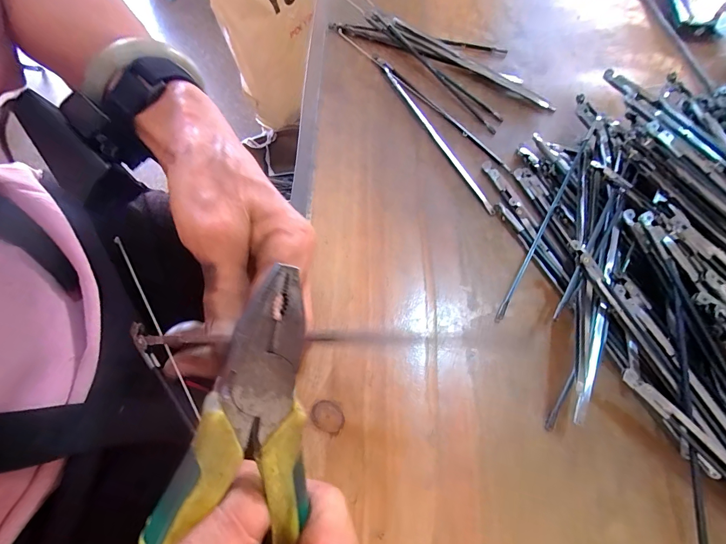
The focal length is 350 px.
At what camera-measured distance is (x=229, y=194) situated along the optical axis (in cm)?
16.6

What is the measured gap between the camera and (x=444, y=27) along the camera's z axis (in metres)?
0.38

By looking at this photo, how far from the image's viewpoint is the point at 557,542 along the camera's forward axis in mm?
180

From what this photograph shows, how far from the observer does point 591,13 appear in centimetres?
35.8

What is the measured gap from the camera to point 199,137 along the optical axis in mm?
179

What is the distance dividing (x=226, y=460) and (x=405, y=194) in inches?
8.59

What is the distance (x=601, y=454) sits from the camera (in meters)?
0.20

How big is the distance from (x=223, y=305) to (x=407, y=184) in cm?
17.1

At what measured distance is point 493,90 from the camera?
309 millimetres

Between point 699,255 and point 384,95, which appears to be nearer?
point 699,255

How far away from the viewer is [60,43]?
22.4 cm

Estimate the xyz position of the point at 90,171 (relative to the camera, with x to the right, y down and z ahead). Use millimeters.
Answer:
(-151, -55, 196)

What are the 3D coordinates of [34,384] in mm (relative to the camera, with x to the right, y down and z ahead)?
(-203, 70, 219)

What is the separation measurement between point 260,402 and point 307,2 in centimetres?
90.9

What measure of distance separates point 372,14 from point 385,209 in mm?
210

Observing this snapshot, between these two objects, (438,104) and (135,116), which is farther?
(438,104)

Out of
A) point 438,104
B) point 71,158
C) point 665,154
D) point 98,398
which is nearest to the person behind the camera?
point 71,158

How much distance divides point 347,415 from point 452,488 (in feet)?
0.23

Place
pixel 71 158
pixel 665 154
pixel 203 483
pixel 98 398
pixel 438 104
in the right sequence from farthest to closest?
pixel 438 104, pixel 98 398, pixel 665 154, pixel 71 158, pixel 203 483

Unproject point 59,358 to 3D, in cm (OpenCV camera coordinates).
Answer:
(-20.3, 5.8, 23.7)

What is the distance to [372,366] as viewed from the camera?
219 mm

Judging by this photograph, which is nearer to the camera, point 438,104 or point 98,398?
point 98,398

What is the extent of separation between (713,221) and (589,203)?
65 mm
